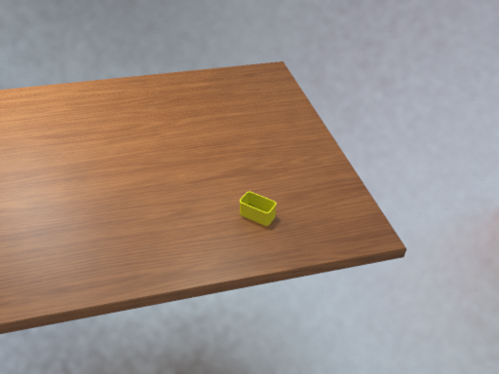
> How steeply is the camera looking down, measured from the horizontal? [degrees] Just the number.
41
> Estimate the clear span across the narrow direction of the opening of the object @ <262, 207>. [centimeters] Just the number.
3.8
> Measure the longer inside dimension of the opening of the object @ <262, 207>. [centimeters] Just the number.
7.0
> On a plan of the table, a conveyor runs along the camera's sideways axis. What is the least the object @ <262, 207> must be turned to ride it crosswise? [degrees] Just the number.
59
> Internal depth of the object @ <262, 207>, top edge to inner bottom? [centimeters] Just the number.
3.6
